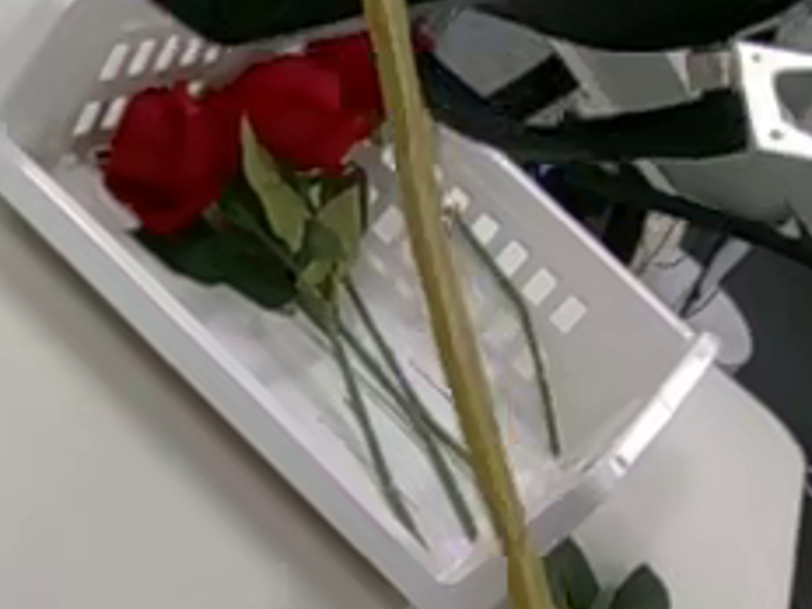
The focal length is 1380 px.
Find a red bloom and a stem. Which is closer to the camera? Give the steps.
Red bloom: at (173, 159), depth ≈ 73.6 cm
Stem: at (554, 428), depth ≈ 86.7 cm
Comparison: 73.6 < 86.7
Answer: red bloom
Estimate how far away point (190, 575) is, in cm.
60.8
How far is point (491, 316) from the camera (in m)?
0.883
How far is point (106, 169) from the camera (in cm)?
75.3
